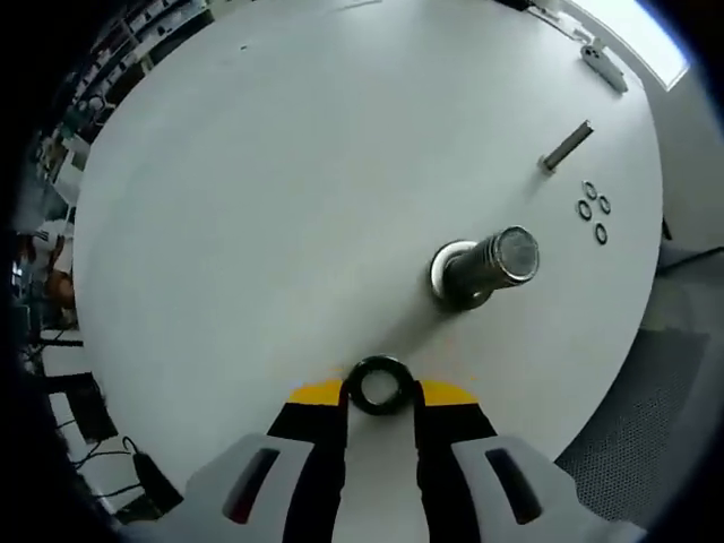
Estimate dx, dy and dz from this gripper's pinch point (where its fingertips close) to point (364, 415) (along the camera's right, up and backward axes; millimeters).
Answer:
(-5, -32, -1)

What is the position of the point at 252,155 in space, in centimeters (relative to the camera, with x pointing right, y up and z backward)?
(-9.8, 9.4, -15.1)

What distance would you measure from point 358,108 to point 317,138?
0.141ft

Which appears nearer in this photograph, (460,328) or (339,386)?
(339,386)

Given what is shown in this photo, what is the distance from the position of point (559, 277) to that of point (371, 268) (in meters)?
0.131

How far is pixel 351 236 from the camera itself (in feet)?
0.459

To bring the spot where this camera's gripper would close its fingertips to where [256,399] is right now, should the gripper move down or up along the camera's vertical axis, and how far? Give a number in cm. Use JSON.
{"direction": "down", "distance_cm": 3.0}

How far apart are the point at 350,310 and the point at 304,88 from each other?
0.199 meters

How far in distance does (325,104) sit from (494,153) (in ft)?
0.459

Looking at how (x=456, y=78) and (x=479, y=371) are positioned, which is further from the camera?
(x=456, y=78)

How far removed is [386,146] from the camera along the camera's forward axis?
0.148 m

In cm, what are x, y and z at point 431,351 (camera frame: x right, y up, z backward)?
(3.0, -4.3, -13.0)

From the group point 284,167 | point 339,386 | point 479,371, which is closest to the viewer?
point 339,386

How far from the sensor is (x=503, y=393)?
125 mm

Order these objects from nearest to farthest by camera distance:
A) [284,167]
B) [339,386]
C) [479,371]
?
[339,386], [479,371], [284,167]

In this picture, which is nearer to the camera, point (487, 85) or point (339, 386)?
point (339, 386)

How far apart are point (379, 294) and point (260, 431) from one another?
126 mm

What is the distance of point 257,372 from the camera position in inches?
5.11

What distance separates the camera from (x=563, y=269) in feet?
0.440

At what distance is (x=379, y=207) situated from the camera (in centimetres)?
14.2

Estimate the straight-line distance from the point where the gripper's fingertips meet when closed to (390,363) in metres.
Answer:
0.010

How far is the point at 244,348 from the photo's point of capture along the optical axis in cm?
13.2

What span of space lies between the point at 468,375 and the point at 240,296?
150 millimetres

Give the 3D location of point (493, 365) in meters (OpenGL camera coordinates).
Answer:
(0.071, -0.055, -0.127)

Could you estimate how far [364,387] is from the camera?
5.04 inches

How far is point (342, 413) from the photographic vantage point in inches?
3.35

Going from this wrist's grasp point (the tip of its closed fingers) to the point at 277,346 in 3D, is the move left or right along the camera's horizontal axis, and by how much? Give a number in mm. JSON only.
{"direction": "left", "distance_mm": 58}
